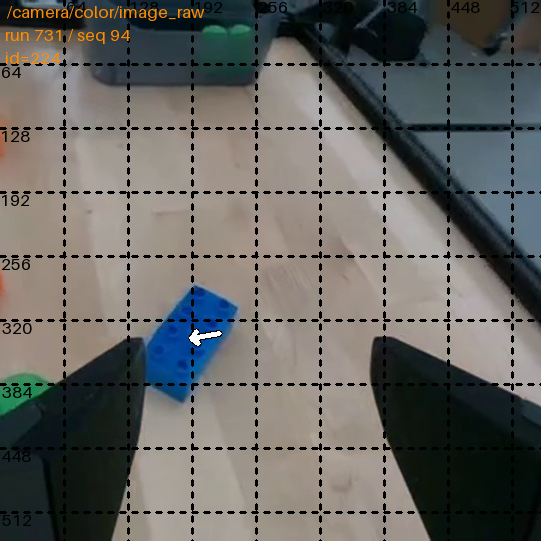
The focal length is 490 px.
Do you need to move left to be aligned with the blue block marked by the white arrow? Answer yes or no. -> yes
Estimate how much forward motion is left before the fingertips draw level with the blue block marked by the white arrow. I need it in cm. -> 13.8 cm
